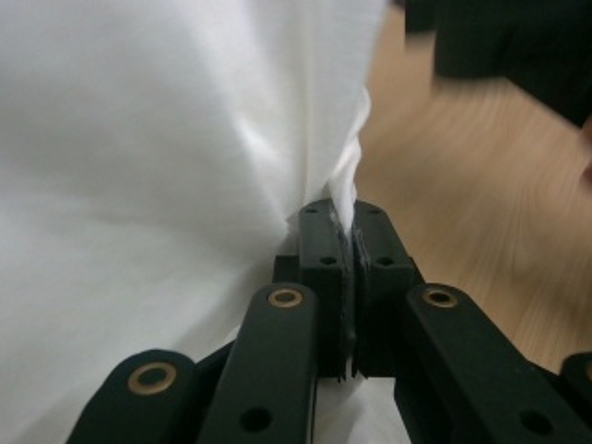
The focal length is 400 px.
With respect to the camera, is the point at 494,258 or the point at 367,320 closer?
the point at 367,320

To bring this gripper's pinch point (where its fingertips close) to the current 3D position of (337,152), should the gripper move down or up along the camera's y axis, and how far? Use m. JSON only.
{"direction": "up", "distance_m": 0.030}

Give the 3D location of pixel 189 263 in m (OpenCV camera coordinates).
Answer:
(-0.046, 0.018, 0.174)

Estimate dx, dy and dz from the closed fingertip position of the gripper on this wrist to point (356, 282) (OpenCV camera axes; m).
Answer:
(0.002, 0.005, -0.027)

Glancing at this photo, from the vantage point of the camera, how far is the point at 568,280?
0.739 feet

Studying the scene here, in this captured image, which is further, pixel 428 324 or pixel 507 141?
pixel 507 141

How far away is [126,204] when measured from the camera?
0.171m

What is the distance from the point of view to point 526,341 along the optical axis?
19.5 cm

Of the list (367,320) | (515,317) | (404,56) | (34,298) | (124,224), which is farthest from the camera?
(404,56)

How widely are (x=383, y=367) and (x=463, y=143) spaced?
243mm

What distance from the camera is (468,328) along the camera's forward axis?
0.210 feet

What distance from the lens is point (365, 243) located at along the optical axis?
89 millimetres

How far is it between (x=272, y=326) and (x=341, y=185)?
0.223ft

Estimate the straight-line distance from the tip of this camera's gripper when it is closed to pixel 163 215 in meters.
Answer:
0.091

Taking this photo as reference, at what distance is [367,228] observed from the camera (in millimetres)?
97

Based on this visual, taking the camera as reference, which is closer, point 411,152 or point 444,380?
point 444,380

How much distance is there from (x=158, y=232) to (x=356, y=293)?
114mm

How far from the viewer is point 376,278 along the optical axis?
7.9cm

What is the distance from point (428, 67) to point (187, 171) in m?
0.264

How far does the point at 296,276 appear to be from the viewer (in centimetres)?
9.1

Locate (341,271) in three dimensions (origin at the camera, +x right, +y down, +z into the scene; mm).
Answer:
(9, 10, 81)

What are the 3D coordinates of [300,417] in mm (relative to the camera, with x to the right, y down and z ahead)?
(1, 24, 48)

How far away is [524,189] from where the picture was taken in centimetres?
26.5

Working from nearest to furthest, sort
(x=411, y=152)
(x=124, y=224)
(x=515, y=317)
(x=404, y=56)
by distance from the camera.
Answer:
(x=124, y=224)
(x=515, y=317)
(x=411, y=152)
(x=404, y=56)

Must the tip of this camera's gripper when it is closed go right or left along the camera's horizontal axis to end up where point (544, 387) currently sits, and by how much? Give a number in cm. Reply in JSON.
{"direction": "right", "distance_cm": 2.1}

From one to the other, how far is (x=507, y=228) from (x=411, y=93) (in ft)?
0.432

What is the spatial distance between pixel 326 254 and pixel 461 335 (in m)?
0.033
